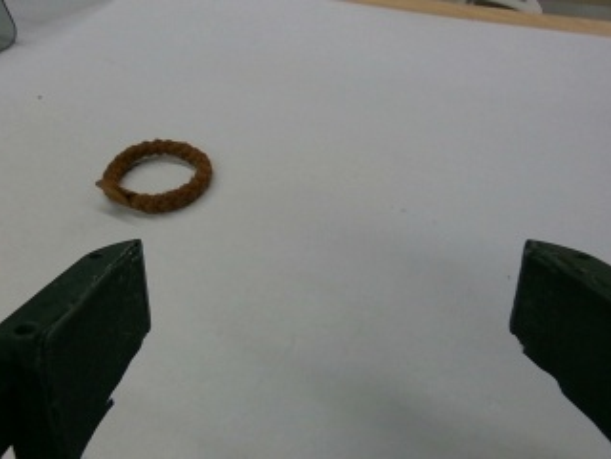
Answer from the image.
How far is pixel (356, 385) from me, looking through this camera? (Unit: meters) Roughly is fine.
0.13 m from the camera.

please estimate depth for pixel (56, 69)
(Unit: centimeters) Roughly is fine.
Roughly 30 cm from the viewpoint.

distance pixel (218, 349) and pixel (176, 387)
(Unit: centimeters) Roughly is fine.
approx 2 cm

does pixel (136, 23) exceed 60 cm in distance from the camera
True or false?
false

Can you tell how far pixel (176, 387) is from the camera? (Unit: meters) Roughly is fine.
About 0.13 m.

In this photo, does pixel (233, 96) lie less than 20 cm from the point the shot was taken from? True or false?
false

